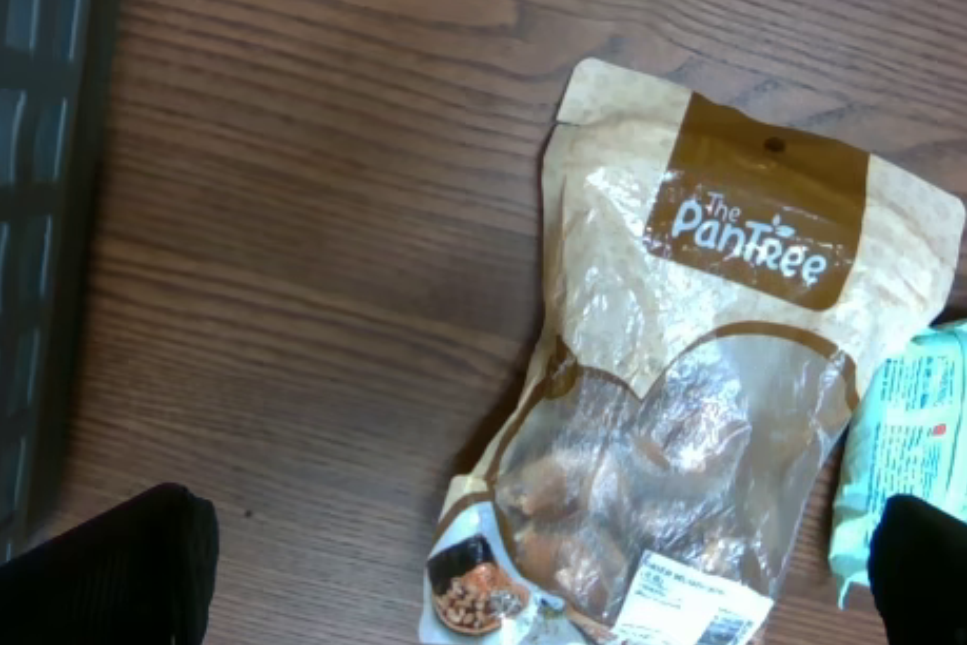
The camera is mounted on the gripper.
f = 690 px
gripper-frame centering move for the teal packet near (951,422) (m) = 0.156 to the right; 0.086 down
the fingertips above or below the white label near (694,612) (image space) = above
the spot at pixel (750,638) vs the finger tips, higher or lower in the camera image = lower
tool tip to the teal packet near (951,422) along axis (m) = 0.135
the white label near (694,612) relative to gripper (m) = 0.059 to the right; 0.144 down; 0.100 forward
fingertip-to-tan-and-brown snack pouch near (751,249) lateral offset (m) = 0.074 to the right
